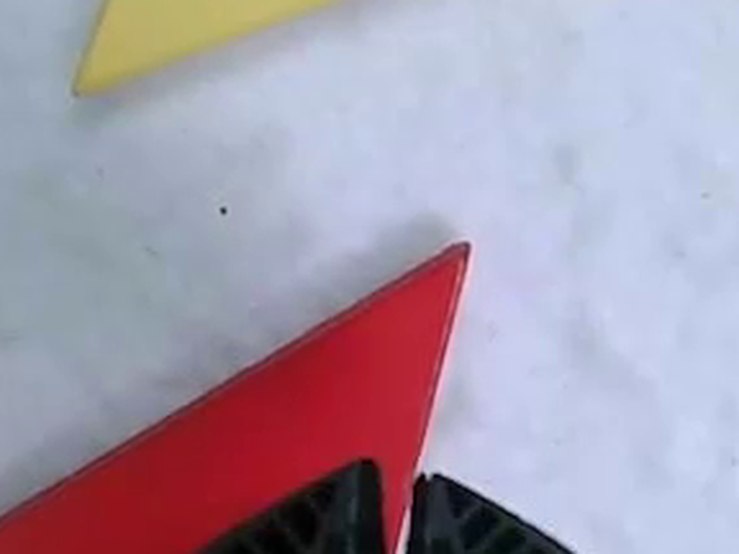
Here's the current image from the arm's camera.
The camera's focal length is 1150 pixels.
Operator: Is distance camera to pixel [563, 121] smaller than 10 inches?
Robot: Yes
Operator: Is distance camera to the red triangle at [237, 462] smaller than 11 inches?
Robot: Yes
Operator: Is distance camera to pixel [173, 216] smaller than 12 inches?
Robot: Yes
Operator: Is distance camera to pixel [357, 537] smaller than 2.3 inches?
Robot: No
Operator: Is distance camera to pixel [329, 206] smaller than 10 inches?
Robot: Yes
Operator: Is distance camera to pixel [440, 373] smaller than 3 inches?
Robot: No
